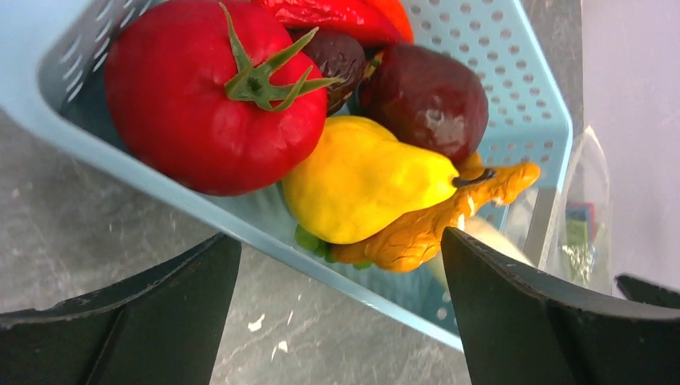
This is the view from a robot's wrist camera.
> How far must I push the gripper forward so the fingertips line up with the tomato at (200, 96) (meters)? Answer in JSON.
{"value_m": 0.015}
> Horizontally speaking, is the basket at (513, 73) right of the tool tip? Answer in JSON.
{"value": true}
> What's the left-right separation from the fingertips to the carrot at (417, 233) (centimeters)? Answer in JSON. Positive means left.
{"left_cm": -3.6}
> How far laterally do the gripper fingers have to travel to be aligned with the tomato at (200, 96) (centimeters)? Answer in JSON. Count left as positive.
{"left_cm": 4.5}
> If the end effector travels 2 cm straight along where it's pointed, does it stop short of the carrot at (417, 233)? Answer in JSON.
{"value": false}
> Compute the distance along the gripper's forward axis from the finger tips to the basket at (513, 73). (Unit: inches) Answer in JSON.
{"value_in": 6.1}
